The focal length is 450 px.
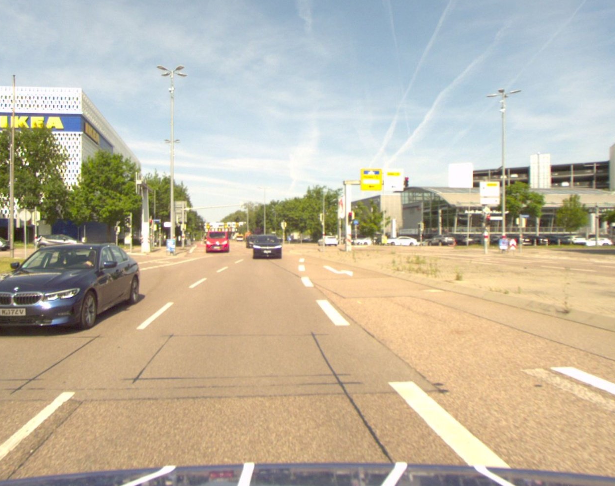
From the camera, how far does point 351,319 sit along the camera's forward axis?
8.86 m

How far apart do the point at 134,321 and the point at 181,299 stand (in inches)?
116

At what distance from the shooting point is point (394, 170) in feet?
127

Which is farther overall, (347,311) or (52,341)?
(347,311)

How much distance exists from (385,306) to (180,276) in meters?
10.4

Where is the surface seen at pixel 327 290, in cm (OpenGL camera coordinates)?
(49, -139, -1330)

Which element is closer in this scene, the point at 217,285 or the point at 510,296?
the point at 510,296

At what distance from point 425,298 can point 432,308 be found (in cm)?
143

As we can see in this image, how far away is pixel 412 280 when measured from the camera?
1501cm

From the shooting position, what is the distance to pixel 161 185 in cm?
7684

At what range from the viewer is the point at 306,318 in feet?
28.9

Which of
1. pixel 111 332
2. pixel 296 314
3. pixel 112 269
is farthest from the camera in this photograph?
pixel 296 314

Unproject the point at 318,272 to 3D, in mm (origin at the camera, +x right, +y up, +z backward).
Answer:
(327, -1260, -19705)

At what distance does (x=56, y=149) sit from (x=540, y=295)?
7298cm

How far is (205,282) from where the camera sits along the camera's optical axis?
51.0 feet

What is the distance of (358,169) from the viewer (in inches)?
1498

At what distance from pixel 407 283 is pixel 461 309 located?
16.5 ft

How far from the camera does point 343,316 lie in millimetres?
9157

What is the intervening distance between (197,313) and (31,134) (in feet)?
228

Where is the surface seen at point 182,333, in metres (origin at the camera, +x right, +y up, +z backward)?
(-2.17, -1.55, -7.51)

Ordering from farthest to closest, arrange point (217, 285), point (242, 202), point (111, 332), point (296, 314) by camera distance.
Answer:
1. point (242, 202)
2. point (217, 285)
3. point (296, 314)
4. point (111, 332)

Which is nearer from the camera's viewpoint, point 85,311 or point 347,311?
point 85,311

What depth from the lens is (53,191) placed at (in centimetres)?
6261
